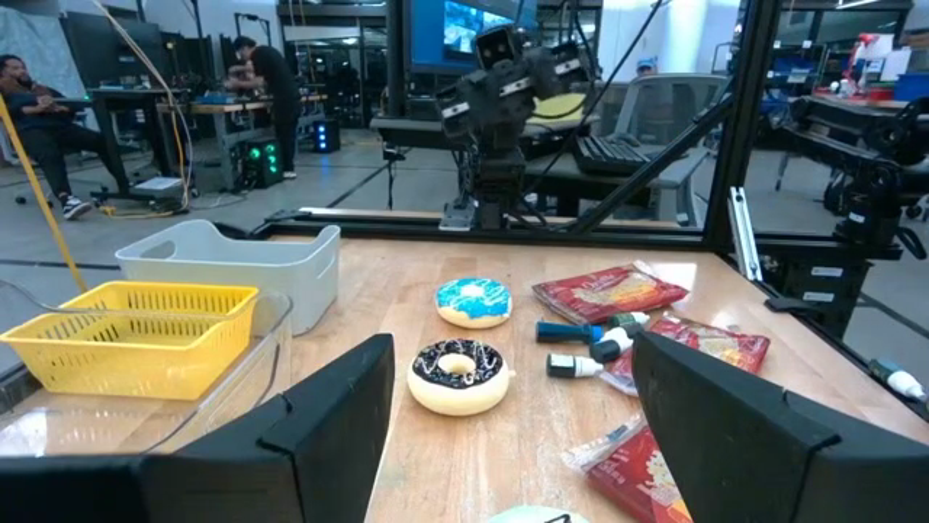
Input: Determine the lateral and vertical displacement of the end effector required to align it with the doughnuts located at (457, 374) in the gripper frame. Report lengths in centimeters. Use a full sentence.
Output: The in-plane displacement from the gripper axis to the doughnuts located at (457, 374) amounts to 2 cm left and 16 cm down.
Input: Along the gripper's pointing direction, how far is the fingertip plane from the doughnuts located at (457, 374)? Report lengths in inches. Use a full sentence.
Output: Along the gripper's pointing direction, the doughnuts located at (457, 374) lies ahead of the fingertips by 10 in.
